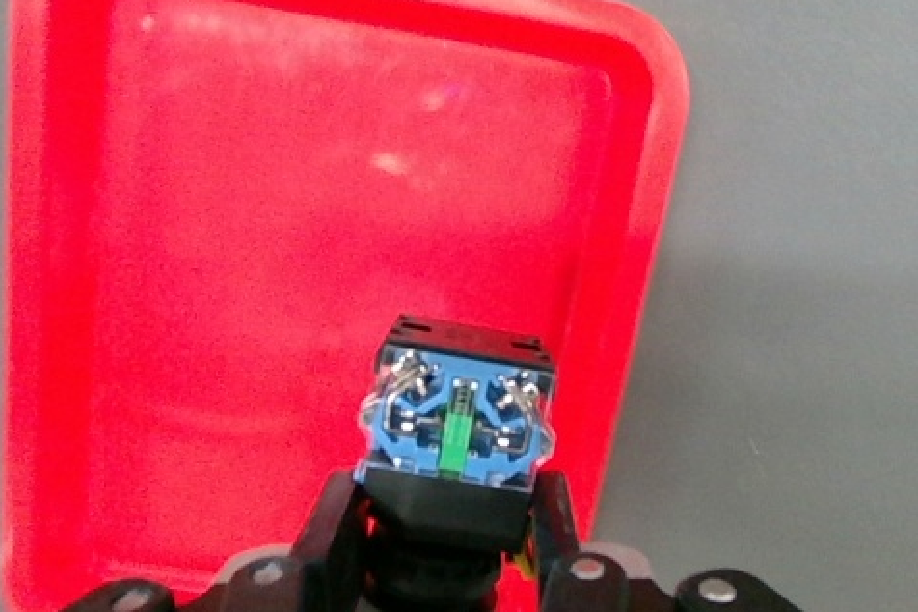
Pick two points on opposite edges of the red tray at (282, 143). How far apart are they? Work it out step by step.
Physical size: about 26.7 cm
Opposite edges: (8, 264), (646, 274)
Size in the image = sqrt((646 - 8)^2 + (274 - 264)^2) = 638 px
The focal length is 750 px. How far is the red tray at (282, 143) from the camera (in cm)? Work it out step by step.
Depth = focal length * physical size / size in the image = 750 * 26.7 / 638 = 31.4 cm
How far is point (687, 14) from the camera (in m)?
0.318
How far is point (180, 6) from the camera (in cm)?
30.6
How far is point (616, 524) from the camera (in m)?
0.381
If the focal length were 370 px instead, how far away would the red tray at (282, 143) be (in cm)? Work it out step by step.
Depth = focal length * physical size / size in the image = 370 * 26.7 / 638 = 15.5 cm
